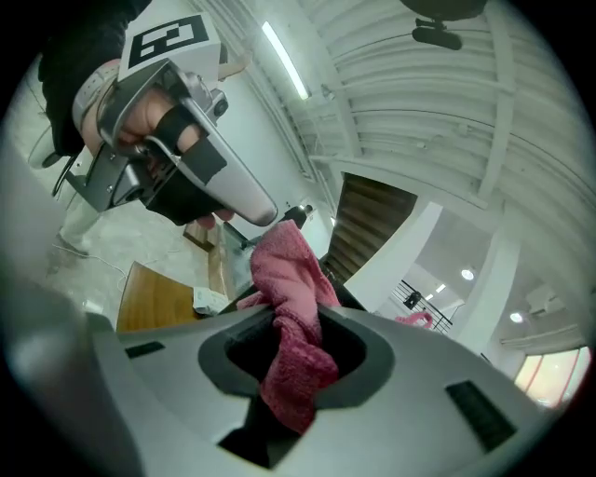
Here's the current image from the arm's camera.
The surface at (234, 229) — depth? A rough figure will do. Tell me briefly.
3.3 m.

Which is nearer to us in this shot, the surface at (253, 126) or the surface at (389, 251)? Tell me briefly.
Closer: the surface at (389, 251)

Guess how far the surface at (221, 243) is from the lens. A rough figure will do. Tell me briefly.
It's roughly 2.3 m from the lens.

Depth comparison between the surface at (355, 189) and the surface at (277, 182): which is farther? Tell me briefly.
I'd go with the surface at (277, 182).

How far off is the surface at (394, 313) from whoever took this picture? A rough figure will do. Tell me briefly.
4.6 m from the camera.

